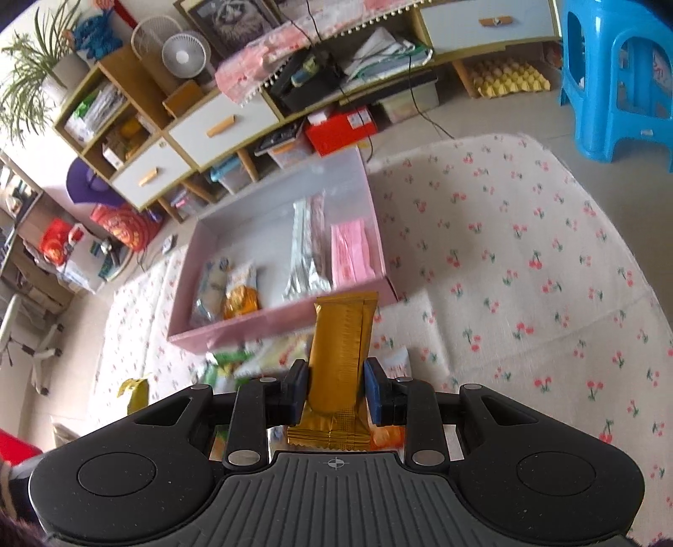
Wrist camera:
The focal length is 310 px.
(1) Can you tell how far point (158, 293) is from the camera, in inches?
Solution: About 17.9 inches.
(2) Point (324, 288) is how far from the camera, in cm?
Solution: 29.1 centimetres.
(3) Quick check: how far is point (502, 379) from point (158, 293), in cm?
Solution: 48.9 centimetres or so.
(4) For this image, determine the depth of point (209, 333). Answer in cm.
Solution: That's 29.6 centimetres.
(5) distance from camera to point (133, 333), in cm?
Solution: Roughly 43.6 centimetres from the viewpoint.
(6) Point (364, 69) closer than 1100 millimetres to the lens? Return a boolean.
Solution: True
